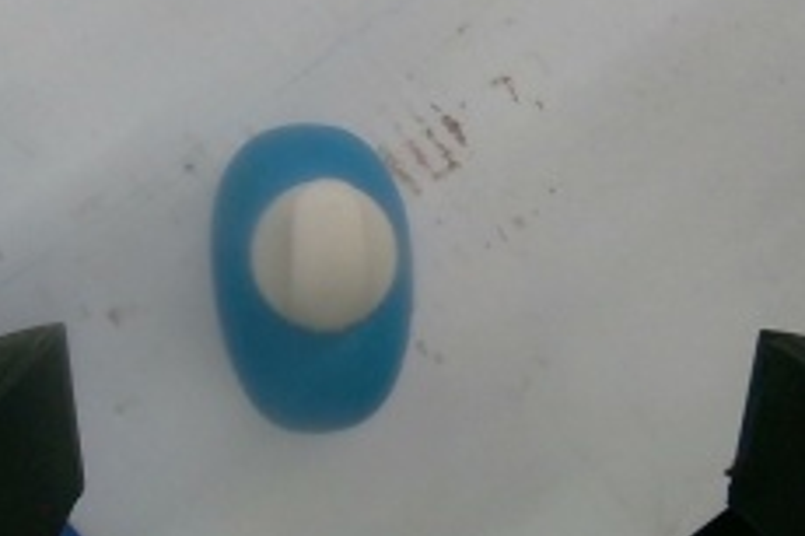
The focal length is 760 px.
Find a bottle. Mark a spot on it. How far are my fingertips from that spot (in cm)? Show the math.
Where the fingertips would meet: at (394, 359), depth ≈ 11.4 cm
Bottle: at (313, 282), depth ≈ 16.2 cm
Ahead = object depth - fingertip depth = 16.2 - 11.4 = 4.8 cm
Right of the fingertips ≈ -1.3 cm
Down from the fingertips ≈ -1.3 cm
Total distance = sqrt(ahead^2 + right^2 + down^2) = sqrt(4.8^2 + (-1.3)^2 + (-1.3)^2) = 5.1 cm
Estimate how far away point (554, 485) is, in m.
0.378
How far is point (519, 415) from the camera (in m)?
0.373
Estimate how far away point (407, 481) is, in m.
0.369
